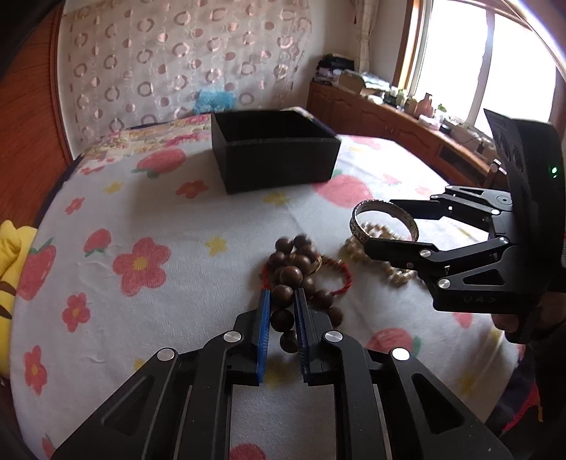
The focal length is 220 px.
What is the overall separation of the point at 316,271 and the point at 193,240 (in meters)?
0.103

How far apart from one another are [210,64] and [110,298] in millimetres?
2106

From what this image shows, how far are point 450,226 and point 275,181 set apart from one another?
0.810 feet

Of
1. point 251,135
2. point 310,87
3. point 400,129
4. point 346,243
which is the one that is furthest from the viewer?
point 310,87

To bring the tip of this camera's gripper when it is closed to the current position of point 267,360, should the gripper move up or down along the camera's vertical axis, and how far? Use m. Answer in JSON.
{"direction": "down", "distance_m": 0.037}

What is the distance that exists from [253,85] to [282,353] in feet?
7.212

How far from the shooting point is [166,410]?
0.138ft

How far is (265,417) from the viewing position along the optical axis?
0.092 m

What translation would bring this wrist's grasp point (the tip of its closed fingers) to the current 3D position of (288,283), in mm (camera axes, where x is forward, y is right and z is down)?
(-1, 4, -9)

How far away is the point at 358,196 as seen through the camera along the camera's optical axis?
24.6cm

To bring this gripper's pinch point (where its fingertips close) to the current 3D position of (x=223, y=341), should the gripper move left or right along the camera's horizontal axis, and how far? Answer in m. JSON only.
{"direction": "left", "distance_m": 0.022}

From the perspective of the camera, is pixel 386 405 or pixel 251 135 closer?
pixel 386 405

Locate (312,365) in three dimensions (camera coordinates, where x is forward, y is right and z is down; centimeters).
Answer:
(6.6, 1.0, 4.3)

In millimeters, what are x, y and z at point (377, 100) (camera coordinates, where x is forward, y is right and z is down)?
(1333, 747, -1101)

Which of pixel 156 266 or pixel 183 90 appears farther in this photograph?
pixel 183 90

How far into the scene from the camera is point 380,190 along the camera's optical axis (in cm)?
26.5

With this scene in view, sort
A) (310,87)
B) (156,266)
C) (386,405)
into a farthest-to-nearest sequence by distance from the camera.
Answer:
(310,87) → (156,266) → (386,405)

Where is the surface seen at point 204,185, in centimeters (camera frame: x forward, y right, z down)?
(22.6, -8.6, -6.1)

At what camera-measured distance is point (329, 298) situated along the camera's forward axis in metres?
0.137

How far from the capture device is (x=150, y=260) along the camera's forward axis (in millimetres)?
152

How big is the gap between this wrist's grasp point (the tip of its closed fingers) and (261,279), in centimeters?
3.0

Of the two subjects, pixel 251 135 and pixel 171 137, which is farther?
pixel 171 137

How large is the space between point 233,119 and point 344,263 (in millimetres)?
239

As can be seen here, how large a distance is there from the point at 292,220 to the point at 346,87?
6.274ft

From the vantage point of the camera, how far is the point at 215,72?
1465 mm

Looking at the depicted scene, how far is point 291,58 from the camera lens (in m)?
1.548

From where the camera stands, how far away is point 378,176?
294 mm
